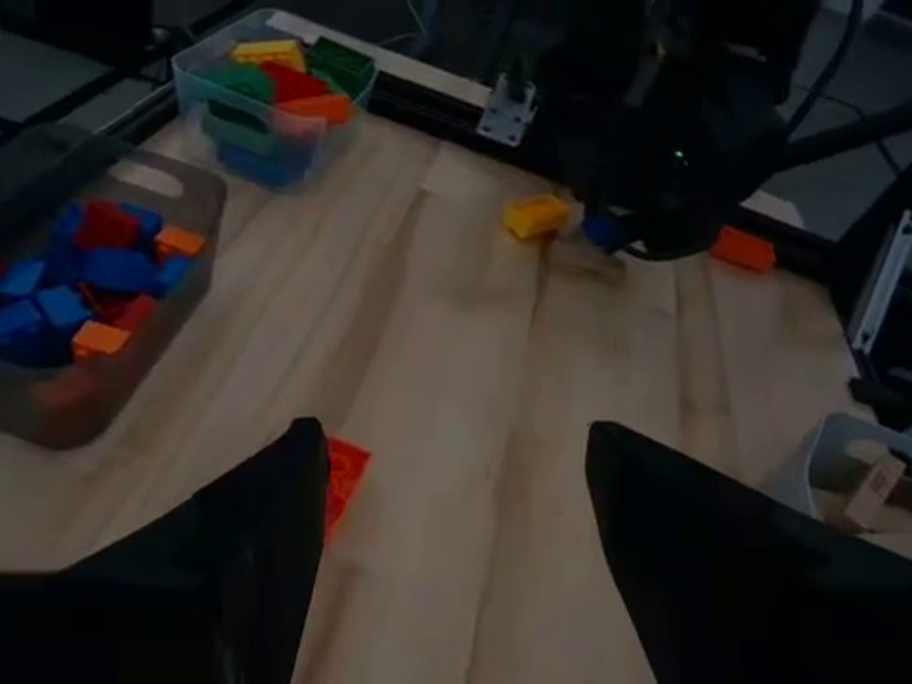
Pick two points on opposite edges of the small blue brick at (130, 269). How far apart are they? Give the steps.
Physical size ~ 4.4 cm
Edges: (84, 269), (156, 269)
Size in pixels = 156 - 84 = 72 px
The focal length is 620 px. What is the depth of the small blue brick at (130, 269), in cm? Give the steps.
Depth = focal length * physical size / size in pixels = 620 * 4.4 / 72 = 37.9 cm
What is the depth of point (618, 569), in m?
0.095
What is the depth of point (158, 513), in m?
0.339
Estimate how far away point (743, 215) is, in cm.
73.3
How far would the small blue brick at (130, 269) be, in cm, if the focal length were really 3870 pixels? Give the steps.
Depth = focal length * physical size / size in pixels = 3870 * 4.4 / 72 = 236.5 cm
